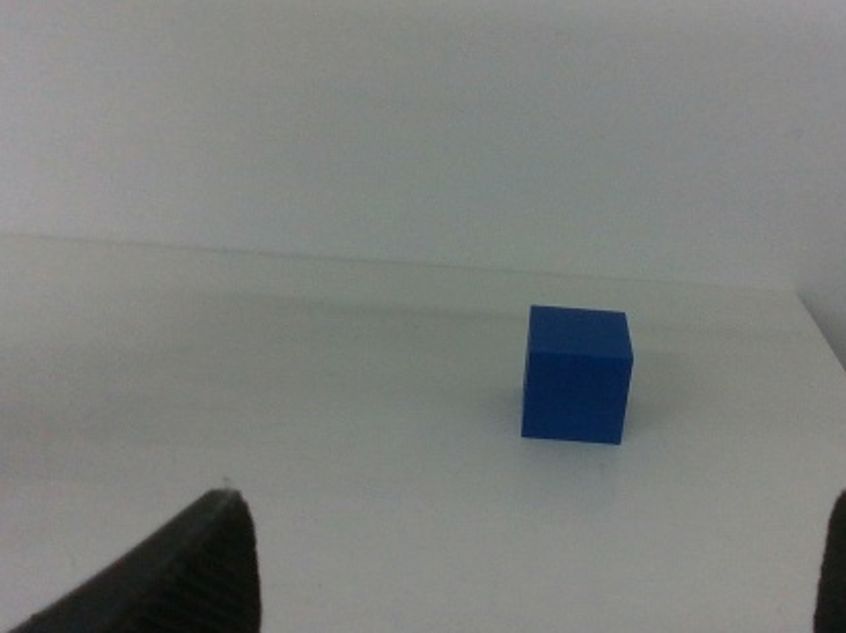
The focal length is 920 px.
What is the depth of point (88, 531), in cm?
38.1
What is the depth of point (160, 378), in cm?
48.9
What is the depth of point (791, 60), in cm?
58.9
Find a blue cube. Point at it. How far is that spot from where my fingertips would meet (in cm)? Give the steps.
Where the fingertips would meet: at (542, 558), depth ≈ 11.9 cm
Blue cube: at (579, 337), depth ≈ 45.2 cm
Ahead = object depth - fingertip depth = 45.2 - 11.9 = 33.3 cm
Right of the fingertips ≈ 3.7 cm
Down from the fingertips ≈ -1.9 cm
Straight-line distance = sqrt(ahead^2 + right^2 + down^2) = sqrt(33.3^2 + 3.7^2 + (-1.9)^2) = 33.6 cm
